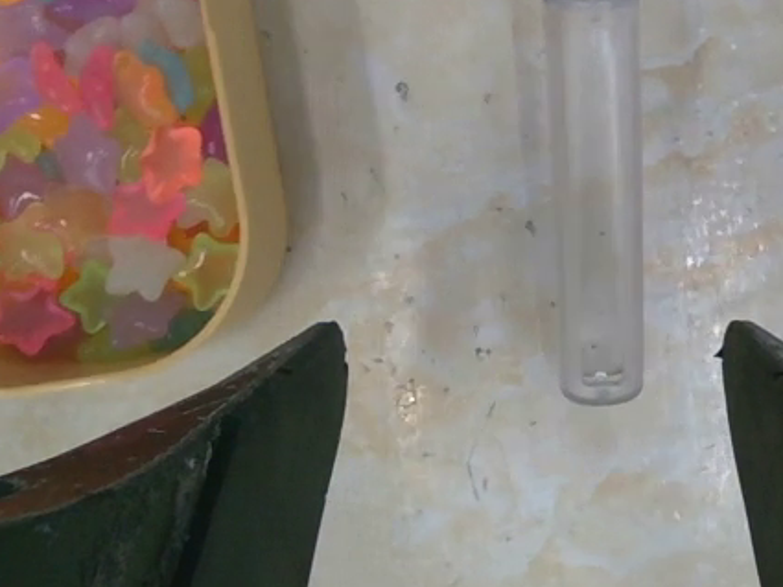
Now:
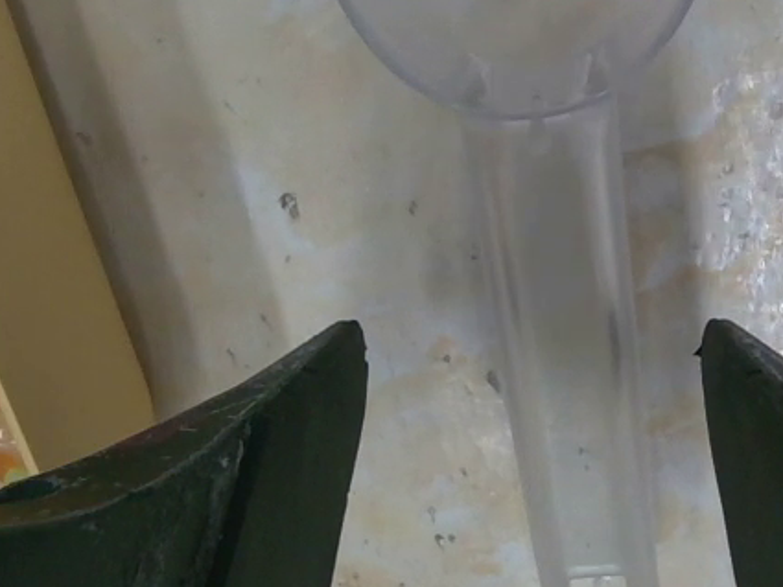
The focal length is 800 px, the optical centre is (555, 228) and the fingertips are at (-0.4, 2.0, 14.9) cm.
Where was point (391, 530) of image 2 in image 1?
[444, 343]
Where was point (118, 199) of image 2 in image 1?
[282, 78]
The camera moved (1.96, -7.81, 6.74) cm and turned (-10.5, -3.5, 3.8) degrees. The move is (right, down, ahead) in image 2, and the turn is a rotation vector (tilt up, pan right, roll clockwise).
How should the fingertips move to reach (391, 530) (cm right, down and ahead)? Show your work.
In image 1: (444, 343)
Lens distortion: small
Corrected for the turn = (444, 343) rotated by (10.5, 3.5, -3.8) degrees = (497, 201)
Parallax in y = 201 − 530 = -329 px
Pixels from centre = 201 − 228 = -27 px
Depth = (focal length × move down − pixels from centre × move ahead) ÷ parallax = (800 × (-7.81) − (-27) × 6.74) ÷ (-329) = (-6248 − (-181.98)) ÷ (-329) = -6066.02 ÷ (-329) = 18.4 cm
Right of the camera = (x − centre x) × depth ÷ focal length = (391 − 555) × 18.4 ÷ 800 = -3.8 cm
Down from the camera = (y − centre y) × depth ÷ focal length = (530 − 228) × 18.4 ÷ 800 = 6.9 cm
Offset = (right, down, depth) − fingertips = (-3.8, 6.9, 18.4) − (-0.4, 2.0, 14.9) = (-3.4, 4.9, 3.5) cm
Would closing now pinch that exact spot? no
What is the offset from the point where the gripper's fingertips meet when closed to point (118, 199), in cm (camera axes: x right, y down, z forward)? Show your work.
In image 1: (282, 78)
Lens distortion: small
Corrected for the turn = (282, 78) rotated by (10.5, 3.5, -3.8) degrees = (309, -58)
Parallax in y = -58 − 199 = -257 px
Pixels from centre = -58 − 228 = -286 px
Depth = (focal length × move down − pixels from centre × move ahead) ÷ parallax = (800 × (-7.81) − (-286) × 6.74) ÷ (-257) = (-6248 − (-1927.64)) ÷ (-257) = -4320.36 ÷ (-257) = 16.8 cm
Right of the camera = (x − centre x) × depth ÷ focal length = (118 − 555) × 16.8 ÷ 800 = -9.2 cm
Down from the camera = (y − centre y) × depth ÷ focal length = (199 − 228) × 16.8 ÷ 800 = -0.6 cm
Offset = (right, down, depth) − fingertips = (-9.2, -0.6, 16.8) − (-0.4, 2.0, 14.9) = (-8.8, -2.6, 1.9) cm
Would closing now pinch that exact spot? no
